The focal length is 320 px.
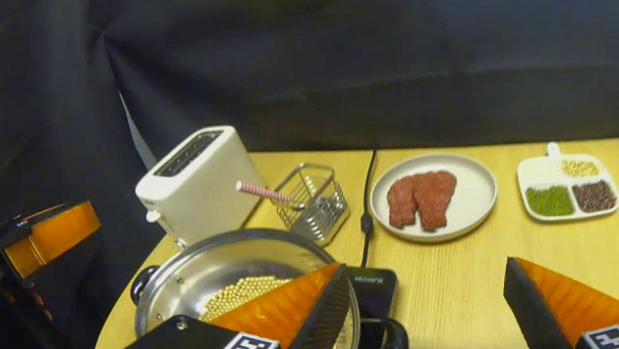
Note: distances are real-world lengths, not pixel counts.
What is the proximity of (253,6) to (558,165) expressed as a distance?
0.692 m

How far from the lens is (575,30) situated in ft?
1.046

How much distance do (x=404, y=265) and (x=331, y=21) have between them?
0.487m

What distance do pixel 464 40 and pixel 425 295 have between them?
0.461 m

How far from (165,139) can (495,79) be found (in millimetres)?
984

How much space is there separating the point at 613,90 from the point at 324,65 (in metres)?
0.572

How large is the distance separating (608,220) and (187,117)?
3.355 ft

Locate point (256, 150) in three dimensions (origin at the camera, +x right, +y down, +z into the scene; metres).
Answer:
(-0.146, -0.068, 0.857)

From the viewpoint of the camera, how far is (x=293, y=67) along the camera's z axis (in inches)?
24.42

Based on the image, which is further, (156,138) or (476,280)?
(156,138)

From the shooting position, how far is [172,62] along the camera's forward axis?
29.52 inches

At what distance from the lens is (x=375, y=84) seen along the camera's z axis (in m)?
0.573

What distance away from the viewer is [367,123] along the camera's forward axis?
2.130 ft

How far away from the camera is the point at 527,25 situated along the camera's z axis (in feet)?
1.178

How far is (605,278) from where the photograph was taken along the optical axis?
262mm

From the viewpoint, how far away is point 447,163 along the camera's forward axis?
538 millimetres

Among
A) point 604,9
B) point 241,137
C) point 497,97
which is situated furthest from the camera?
point 241,137

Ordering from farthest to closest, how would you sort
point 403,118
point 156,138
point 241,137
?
point 156,138 > point 241,137 > point 403,118

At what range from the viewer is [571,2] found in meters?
0.290

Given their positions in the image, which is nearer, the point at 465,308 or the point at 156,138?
the point at 465,308

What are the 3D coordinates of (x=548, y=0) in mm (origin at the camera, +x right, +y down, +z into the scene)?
(349, -310, 310)

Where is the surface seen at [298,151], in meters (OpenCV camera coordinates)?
(-0.029, -0.063, 0.796)

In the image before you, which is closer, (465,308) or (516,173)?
(465,308)
